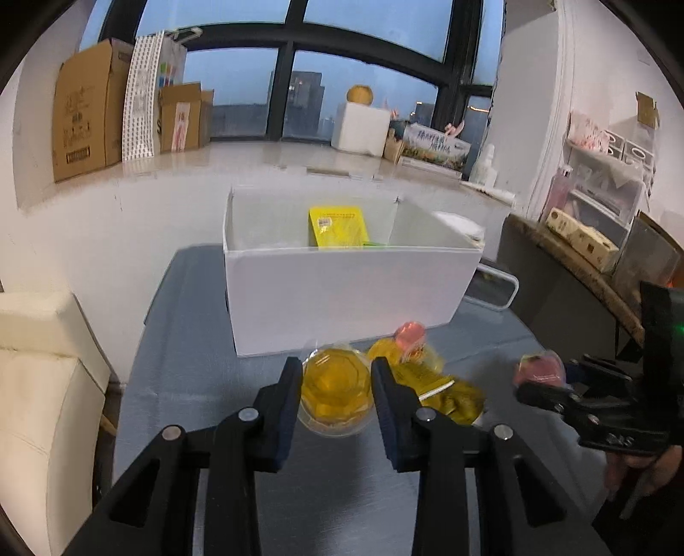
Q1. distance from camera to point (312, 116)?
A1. roughly 850 millimeters

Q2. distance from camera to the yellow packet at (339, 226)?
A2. roughly 392 millimeters

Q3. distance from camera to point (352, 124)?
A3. roughly 724 millimeters

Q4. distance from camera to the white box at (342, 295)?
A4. roughly 244 millimeters

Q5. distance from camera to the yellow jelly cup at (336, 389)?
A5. roughly 118 millimeters

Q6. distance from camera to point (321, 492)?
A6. roughly 160 millimeters

